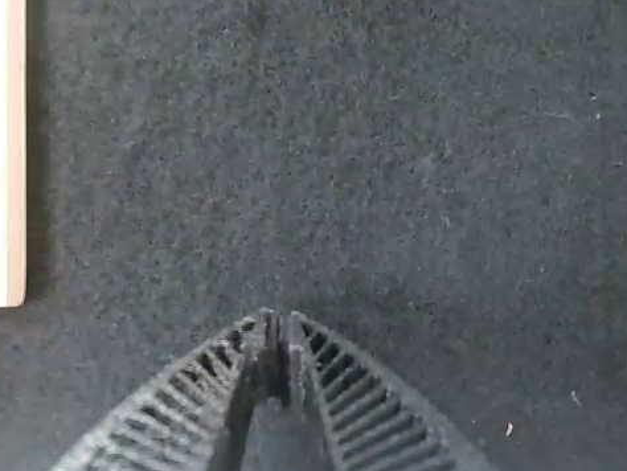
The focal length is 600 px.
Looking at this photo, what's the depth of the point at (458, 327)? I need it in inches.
roughly 5.5 inches

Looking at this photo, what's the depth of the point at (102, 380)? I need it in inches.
roughly 5.5 inches

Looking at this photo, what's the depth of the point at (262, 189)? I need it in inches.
roughly 5.6 inches

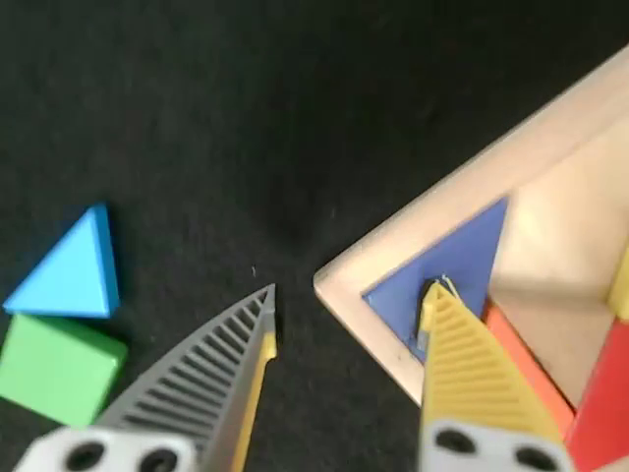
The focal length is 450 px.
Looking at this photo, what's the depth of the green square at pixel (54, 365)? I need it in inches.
roughly 5.6 inches

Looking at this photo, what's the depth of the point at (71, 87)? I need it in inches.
roughly 4.8 inches

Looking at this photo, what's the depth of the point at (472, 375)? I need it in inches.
roughly 3.6 inches

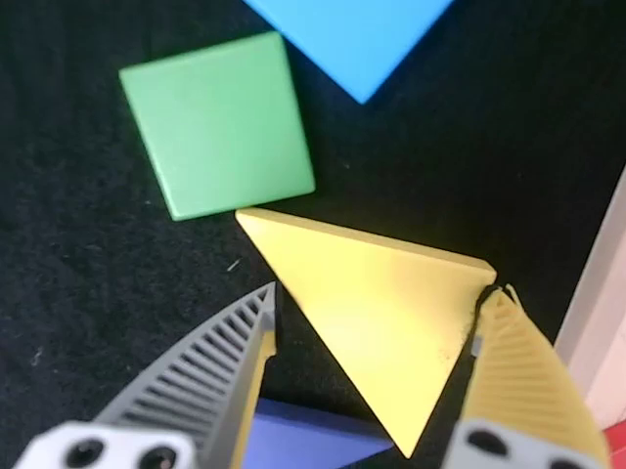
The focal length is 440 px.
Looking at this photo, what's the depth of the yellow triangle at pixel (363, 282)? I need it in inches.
roughly 4.5 inches

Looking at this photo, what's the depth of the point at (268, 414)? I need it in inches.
roughly 5.4 inches

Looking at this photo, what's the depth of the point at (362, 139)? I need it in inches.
roughly 4.3 inches

